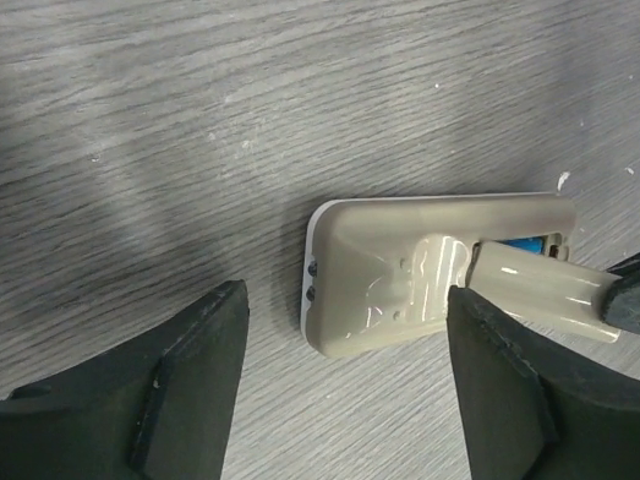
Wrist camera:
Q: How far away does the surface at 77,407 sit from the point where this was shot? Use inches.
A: 2.5 inches
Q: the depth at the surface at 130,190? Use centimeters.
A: 13.3 centimeters
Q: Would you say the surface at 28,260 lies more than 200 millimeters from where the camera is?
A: no
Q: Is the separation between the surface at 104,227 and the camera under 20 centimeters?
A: yes
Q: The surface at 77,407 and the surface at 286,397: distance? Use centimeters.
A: 12.2 centimeters
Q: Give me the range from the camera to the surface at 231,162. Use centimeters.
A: 14.6 centimeters
